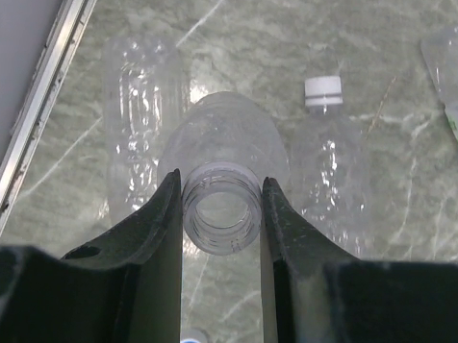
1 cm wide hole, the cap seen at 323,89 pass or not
No.
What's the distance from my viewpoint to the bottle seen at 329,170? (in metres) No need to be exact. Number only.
0.31
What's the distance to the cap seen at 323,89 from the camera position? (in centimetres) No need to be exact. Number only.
30
